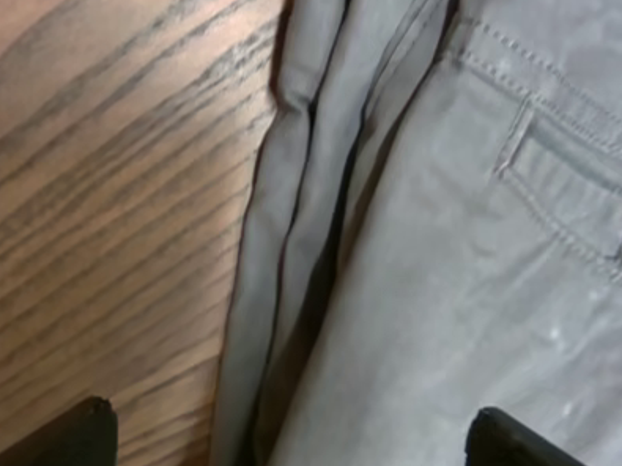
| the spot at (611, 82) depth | 0.184 m |
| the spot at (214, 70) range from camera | 0.158 m |
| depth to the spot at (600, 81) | 0.182 m |
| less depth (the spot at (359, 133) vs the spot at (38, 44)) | the spot at (38, 44) |
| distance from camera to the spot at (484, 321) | 0.182 m |
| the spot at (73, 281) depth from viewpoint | 0.158 m |
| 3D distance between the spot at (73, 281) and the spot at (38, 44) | 0.071 m |
